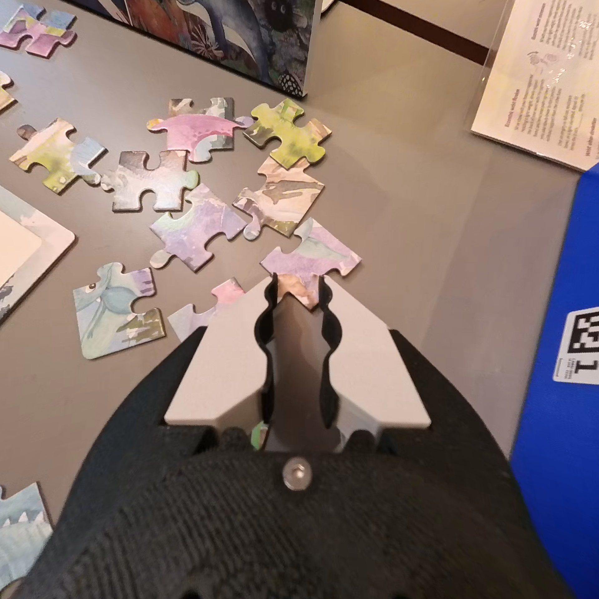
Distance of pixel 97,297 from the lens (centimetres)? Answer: Around 15.3 centimetres
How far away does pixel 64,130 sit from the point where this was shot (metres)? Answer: Around 0.179 metres
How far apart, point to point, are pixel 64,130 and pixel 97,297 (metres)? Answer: Around 0.130 metres
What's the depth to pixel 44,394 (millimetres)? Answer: Around 140 millimetres
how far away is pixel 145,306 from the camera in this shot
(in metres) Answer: Around 0.153 metres
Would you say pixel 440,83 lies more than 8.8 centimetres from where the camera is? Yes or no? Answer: Yes
